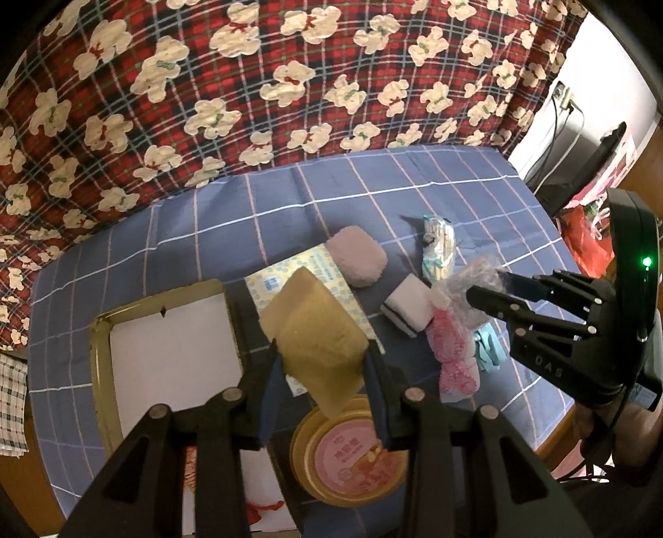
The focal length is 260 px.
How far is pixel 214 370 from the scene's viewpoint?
0.246m

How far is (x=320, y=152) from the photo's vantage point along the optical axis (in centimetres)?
41.1

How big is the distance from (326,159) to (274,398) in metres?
0.415

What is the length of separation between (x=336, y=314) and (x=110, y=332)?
1.076ft

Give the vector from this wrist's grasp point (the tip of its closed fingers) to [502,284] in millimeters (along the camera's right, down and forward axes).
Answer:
(149, -33, 42)

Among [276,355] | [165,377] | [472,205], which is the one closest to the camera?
[276,355]

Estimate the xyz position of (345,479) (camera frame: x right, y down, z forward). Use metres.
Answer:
(0.018, 0.171, 0.171)

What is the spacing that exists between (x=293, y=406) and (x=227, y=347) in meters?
0.096

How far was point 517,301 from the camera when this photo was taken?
0.139 metres

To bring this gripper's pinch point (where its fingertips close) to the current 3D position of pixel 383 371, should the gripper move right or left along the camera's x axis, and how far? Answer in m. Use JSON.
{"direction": "right", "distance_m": 0.023}

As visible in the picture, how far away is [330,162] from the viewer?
40.7 cm

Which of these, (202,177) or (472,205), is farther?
(472,205)

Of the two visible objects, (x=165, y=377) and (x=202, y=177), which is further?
(x=202, y=177)

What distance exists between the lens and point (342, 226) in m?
0.346

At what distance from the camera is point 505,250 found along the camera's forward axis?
0.351 metres

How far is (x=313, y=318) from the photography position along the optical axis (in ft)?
0.363

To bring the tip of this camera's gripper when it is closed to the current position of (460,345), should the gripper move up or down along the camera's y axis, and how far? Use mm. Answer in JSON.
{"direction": "down", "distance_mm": 31}

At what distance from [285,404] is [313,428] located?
0.190ft

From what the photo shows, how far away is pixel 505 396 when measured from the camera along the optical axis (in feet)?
0.819

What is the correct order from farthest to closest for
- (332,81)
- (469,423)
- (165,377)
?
(332,81), (165,377), (469,423)

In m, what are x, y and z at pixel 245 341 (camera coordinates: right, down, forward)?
(-0.085, 0.064, 0.260)

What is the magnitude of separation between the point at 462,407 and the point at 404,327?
132 mm

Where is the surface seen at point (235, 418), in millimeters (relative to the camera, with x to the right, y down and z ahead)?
(-28, 43, 69)

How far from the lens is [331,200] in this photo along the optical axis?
1.204 feet

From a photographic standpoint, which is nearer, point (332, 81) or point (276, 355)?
point (276, 355)

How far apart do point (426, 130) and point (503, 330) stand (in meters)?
0.405

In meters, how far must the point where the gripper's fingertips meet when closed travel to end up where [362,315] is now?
0.112
